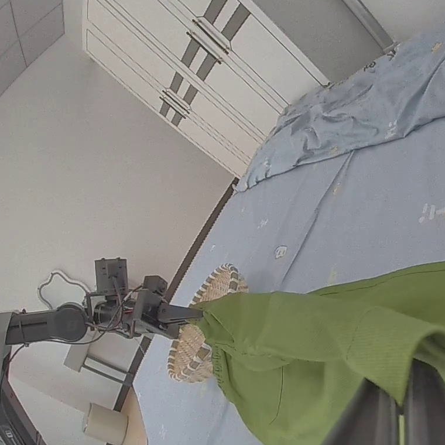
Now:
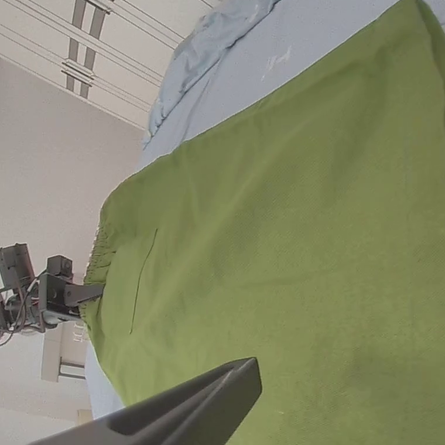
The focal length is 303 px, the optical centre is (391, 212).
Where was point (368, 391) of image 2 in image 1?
out of view
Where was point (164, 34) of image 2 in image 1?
[269, 94]
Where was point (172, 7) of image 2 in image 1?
[282, 74]
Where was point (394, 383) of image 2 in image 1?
out of view
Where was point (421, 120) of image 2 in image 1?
out of view
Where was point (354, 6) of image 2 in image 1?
out of view
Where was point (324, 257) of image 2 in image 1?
out of view
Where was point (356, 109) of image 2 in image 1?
out of view
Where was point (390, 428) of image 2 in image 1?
out of view
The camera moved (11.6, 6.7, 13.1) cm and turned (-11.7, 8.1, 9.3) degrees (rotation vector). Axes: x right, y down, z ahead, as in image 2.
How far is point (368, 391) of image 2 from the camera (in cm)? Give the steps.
Same point in image 1: out of view, so can't triangulate
Depth by eye ~ 9.7 cm
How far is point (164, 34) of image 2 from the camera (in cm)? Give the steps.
Same point in image 1: (269, 94)
Lens distortion: too large to triangulate
Depth by eye ~ 110.0 cm
